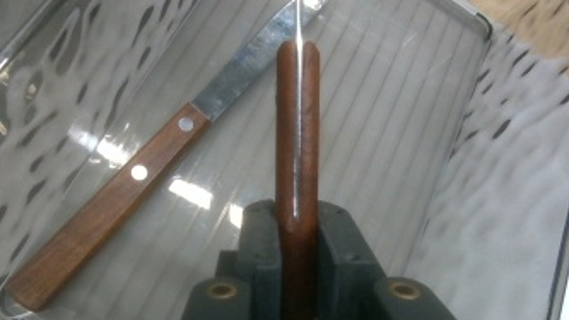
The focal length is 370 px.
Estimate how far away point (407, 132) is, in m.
0.195
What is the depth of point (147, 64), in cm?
16.8
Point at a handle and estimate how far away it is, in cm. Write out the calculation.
Pixel: (50, 269)
Endpoints: (18, 302), (203, 117)
Apparent size = √((203 - 18)² + (302 - 117)²) = 262 px
True size ≈ 10.0 cm
Distance = focal length · true size / apparent size = 370 · 10.0 / 262 = 14.1 cm
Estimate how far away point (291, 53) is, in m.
0.095
